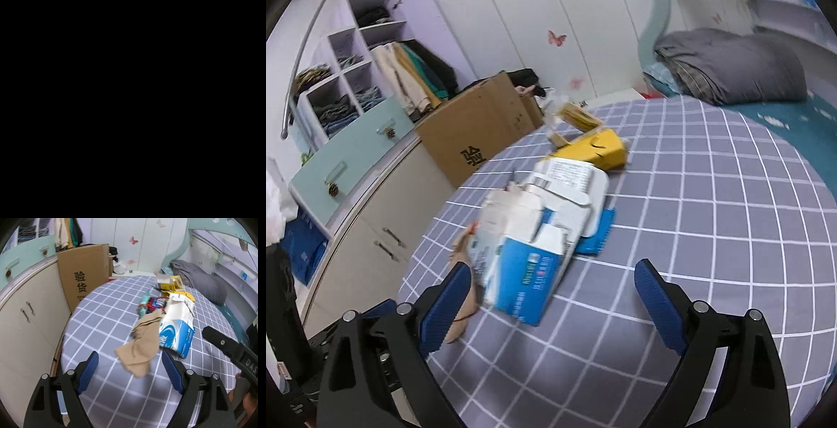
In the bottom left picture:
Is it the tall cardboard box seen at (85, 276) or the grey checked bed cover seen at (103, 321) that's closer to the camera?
the grey checked bed cover
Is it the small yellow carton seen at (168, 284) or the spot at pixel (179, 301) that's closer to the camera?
the spot at pixel (179, 301)
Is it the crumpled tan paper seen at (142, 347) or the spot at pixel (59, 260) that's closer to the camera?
the crumpled tan paper seen at (142, 347)
